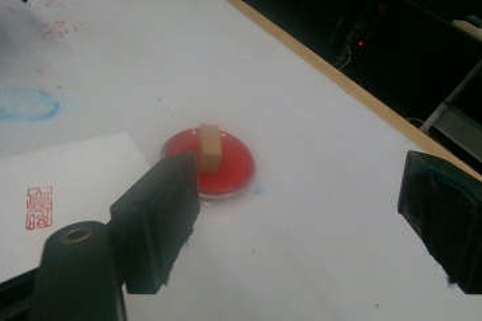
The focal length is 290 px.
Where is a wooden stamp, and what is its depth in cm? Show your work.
Pixel: (210, 146)
Edges: (209, 125), (209, 173)
Size in pixels = 173 - 125 = 48 px
True size ≈ 4.0 cm
Distance from the camera = focal length * true size / size in pixels = 290 * 4.0 / 48 = 24.2 cm
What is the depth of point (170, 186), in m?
0.076
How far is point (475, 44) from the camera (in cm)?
100.6
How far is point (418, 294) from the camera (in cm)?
24.0
